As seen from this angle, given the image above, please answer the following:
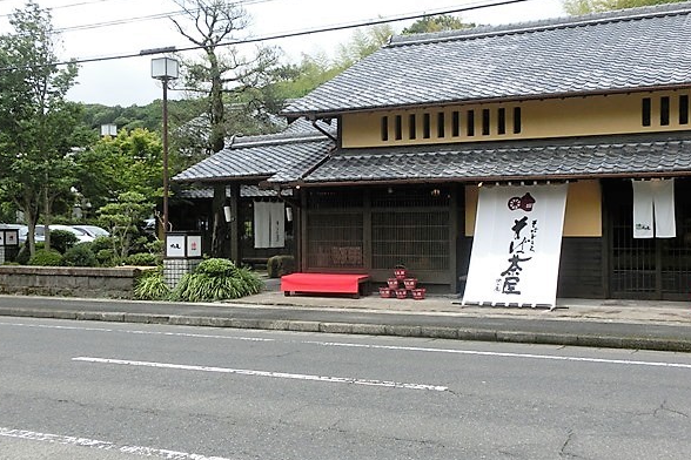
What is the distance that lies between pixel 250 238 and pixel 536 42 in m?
13.0

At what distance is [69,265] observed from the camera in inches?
894

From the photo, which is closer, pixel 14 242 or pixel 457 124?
pixel 457 124

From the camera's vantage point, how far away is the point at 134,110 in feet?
234

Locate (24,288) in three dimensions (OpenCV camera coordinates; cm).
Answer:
(-904, 164, 2007)

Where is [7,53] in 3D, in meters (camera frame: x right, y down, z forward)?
(-11.29, -5.91, 23.82)

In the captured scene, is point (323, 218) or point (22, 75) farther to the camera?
point (22, 75)

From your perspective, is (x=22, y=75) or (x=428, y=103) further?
(x=22, y=75)

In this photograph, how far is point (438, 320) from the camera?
13.3m

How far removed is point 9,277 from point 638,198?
16629 mm

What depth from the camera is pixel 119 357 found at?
10.4 metres

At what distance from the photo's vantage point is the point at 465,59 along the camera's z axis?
65.2 ft

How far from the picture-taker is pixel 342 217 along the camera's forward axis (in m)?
18.1

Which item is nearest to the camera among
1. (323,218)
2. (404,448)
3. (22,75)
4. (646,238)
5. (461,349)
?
(404,448)

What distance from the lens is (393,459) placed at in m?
5.55

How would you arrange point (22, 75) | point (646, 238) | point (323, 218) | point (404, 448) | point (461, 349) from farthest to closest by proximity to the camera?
point (22, 75)
point (323, 218)
point (646, 238)
point (461, 349)
point (404, 448)

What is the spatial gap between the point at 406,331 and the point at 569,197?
230 inches

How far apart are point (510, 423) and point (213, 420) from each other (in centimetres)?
276

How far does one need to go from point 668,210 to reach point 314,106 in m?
8.70

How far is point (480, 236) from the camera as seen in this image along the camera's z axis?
16.1m

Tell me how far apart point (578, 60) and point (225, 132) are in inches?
652

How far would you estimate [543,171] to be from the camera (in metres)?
15.1

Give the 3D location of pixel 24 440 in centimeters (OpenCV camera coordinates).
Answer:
(-278, 183, 619)
